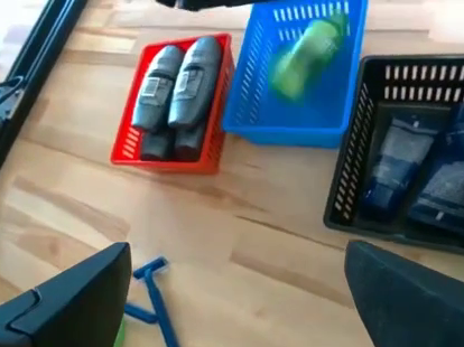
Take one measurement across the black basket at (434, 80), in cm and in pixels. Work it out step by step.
True size ≈ 15.3 cm
Edges: (406, 242), (442, 55)
Size in pixels = √((442 - 406)² + (242 - 55)²) = 190 px
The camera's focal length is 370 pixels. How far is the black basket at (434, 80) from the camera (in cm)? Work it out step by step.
Depth = focal length · true size / size in pixels = 370 · 15.3 / 190 = 29.8 cm
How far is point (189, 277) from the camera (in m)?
0.373
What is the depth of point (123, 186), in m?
0.448
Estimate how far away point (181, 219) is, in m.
0.399
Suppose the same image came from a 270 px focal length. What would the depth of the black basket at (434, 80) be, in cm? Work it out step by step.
Depth = focal length · true size / size in pixels = 270 · 15.3 / 190 = 21.7 cm
